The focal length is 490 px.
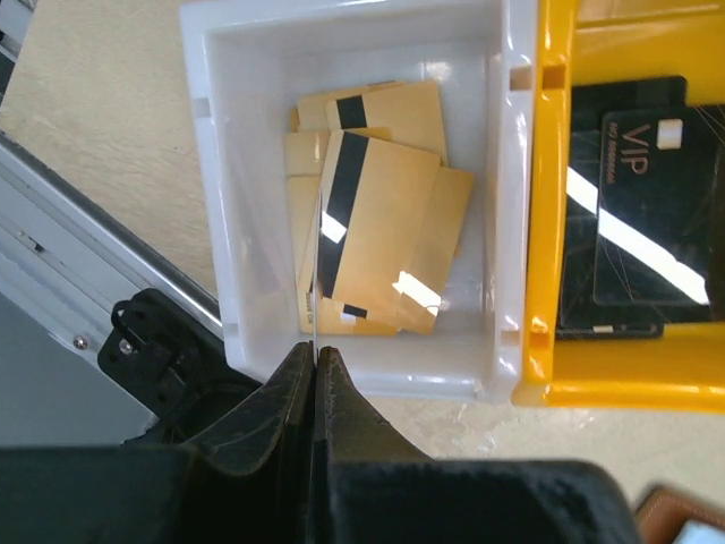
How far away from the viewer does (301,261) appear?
258 mm

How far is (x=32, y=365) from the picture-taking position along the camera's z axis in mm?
329

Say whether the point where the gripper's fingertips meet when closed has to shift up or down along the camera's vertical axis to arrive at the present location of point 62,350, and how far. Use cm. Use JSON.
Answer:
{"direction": "down", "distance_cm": 2.8}

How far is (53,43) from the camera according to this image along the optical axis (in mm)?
267

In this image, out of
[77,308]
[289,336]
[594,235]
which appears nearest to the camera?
[594,235]

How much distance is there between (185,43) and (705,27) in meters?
0.207

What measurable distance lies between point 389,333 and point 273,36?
0.495 ft

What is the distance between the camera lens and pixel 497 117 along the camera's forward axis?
166 millimetres

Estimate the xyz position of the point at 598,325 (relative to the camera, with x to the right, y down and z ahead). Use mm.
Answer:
(111, 25, 231)

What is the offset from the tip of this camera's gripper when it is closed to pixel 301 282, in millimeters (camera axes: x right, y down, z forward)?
(-19, -20, 113)

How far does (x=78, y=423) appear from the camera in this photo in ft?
1.098

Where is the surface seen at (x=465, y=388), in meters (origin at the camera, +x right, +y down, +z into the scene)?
(0.046, 0.053, 0.222)

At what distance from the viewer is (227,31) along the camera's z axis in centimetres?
17.1

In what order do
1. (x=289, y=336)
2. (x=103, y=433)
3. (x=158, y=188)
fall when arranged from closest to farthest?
(x=289, y=336), (x=158, y=188), (x=103, y=433)

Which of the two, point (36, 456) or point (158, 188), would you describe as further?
point (158, 188)

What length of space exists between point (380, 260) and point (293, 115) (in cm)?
8.5

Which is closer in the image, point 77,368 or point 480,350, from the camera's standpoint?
point 480,350

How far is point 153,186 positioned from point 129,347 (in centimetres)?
10.3

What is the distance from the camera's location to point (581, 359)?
22.4cm

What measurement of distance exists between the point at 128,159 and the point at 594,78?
0.805 feet

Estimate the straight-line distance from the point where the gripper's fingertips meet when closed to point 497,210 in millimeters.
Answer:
78

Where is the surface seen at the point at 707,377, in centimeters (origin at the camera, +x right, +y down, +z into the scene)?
(14.5, 4.5, 20.8)

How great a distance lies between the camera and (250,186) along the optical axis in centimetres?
20.6

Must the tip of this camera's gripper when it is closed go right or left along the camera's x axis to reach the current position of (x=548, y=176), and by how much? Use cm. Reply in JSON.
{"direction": "right", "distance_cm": 7.4}

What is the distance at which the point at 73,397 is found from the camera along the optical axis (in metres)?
0.329

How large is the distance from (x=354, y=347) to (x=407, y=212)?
74 mm
